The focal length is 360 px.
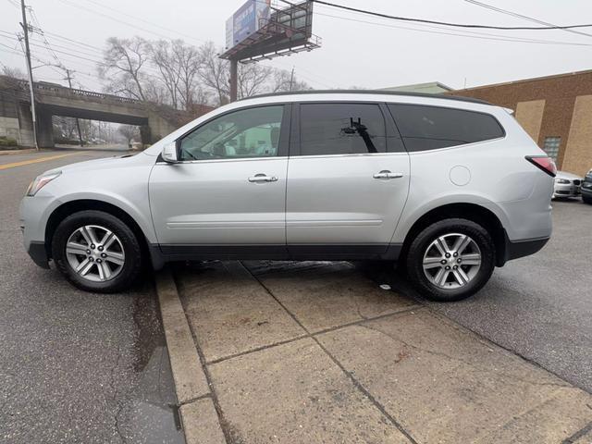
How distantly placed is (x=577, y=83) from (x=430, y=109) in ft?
56.2

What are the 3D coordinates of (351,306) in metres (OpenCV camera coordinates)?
(0.50, 0.76, 3.24)

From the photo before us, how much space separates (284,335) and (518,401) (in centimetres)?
153

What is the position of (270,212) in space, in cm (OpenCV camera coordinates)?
(-22, -9, 317)

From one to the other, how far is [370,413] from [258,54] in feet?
150

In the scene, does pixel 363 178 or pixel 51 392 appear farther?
pixel 363 178

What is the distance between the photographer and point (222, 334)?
2746 millimetres

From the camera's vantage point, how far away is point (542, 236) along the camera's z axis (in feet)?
10.9

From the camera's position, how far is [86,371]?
230 centimetres

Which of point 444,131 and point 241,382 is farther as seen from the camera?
point 444,131

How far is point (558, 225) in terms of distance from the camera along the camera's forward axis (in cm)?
745

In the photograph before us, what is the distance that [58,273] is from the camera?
3.78 metres

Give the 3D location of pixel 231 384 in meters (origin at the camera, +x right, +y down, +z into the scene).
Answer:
(-0.39, 0.99, 2.20)

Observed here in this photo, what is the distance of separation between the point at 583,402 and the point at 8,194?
35.4 ft

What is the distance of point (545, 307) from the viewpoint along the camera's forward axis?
11.1 feet

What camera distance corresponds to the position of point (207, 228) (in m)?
3.21

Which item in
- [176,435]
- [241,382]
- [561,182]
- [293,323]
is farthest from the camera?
[561,182]

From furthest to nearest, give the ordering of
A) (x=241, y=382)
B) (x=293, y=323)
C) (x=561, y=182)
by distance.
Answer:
(x=561, y=182), (x=293, y=323), (x=241, y=382)

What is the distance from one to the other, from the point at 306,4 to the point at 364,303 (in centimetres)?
3766

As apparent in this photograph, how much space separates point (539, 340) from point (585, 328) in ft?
1.83

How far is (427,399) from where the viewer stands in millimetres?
2092

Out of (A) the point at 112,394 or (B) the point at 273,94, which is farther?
(B) the point at 273,94

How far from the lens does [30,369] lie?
2.28 metres
